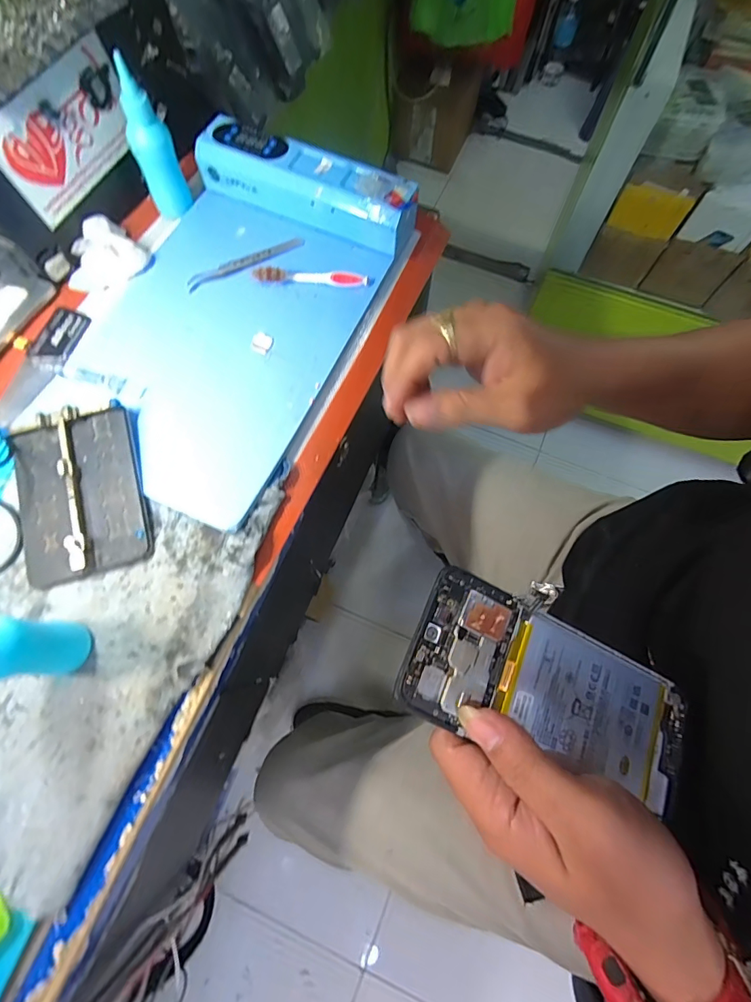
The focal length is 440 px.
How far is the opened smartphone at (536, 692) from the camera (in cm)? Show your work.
Opposite edges: (415, 628), (682, 736)
Physical span across the line of sight ≈ 14.9 cm
Apparent span = √((682 - 415)² + (736 - 628)²) = 288 px
Depth = focal length × physical span / apparent span = 440 × 14.9 / 288 = 22.8 cm
